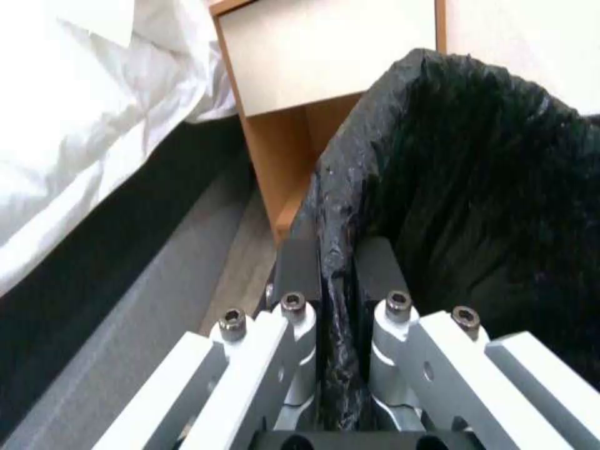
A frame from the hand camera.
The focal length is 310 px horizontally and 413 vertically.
**Is it the case that point (165, 144) is closer to the camera than point (24, 202)? Return a boolean.**
false

**Give me the depth of point (219, 25).**
about 56.3 centimetres

**how far away is point (307, 159) from the camera in this shot**
about 91.8 centimetres

**What's the camera's distance to point (65, 218)?**
about 36.5 centimetres

